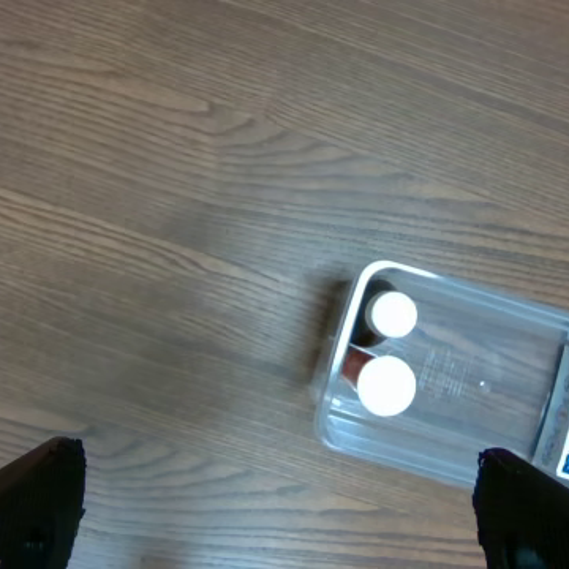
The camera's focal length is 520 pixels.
- Relative to where the hand is now, is the white round cap at pixel <388, 381> left or right?
- right
- how far is the container at pixel <492, 350> away from the gripper tips
- approx. 40.3 cm
- Along the tool's pointing axis, how far past the tip is the white round cap at pixel <388, 381>?
- approx. 17.1 cm
